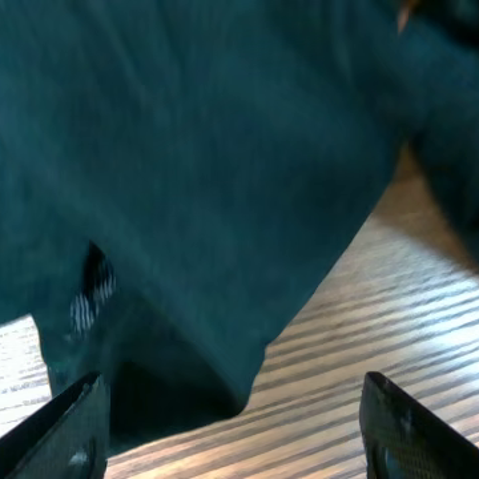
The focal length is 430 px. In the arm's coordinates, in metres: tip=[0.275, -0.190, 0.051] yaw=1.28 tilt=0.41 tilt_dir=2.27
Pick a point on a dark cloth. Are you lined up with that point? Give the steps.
Dark cloth: pixel (172, 133)
Where the gripper would land: (197, 318)
Gap right in the image ≈ -0.008 m
Gap up in the image ≈ 0.064 m
Image right, in the arm's axes = (cos(yaw), sin(yaw)) = (cos(1.28), sin(1.28)) = (0.287, 0.958)
Image up, in the arm's axes = (-sin(yaw), cos(yaw)) = (-0.958, 0.287)
Move = gap right * image right + gap up * image up = -0.008 * (0.287, 0.958) + 0.064 * (-0.958, 0.287) = (-0.064, 0.011) m
Goal = tip + move = (0.275, -0.190) + (-0.064, 0.011) = (0.211, -0.179) m
Distance to move = sqrt((-0.064)^2 + 0.011^2) = 0.065 m
Lined up (within 0.02 m)? 0.065 >= 0.02, so no
